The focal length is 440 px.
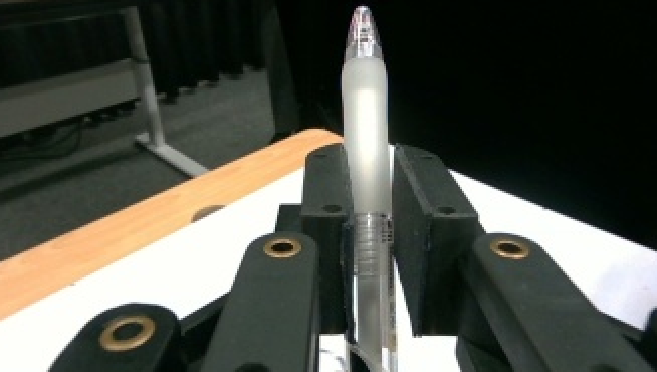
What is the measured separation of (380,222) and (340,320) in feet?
0.08

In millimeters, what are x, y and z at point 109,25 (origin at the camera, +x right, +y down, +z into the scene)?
(-963, -708, 1960)

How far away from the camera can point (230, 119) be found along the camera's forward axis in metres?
2.17

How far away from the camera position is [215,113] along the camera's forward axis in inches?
87.95

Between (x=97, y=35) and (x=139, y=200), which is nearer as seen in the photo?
(x=139, y=200)

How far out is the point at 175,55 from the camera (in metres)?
2.31

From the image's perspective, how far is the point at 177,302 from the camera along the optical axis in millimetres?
353

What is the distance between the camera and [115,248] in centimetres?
43.0

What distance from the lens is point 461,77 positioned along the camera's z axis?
0.83 metres

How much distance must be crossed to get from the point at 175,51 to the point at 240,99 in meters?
0.40

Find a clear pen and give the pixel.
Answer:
[370,163]

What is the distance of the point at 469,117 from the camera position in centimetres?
84.2

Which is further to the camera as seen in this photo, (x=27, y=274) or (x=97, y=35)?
(x=97, y=35)

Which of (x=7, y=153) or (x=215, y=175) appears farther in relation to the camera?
(x=7, y=153)

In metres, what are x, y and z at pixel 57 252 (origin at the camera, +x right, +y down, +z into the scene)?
(-0.262, 0.064, 0.423)

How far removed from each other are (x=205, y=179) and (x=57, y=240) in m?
0.17

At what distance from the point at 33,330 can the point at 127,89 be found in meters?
1.59

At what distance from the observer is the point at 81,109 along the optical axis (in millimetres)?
1631
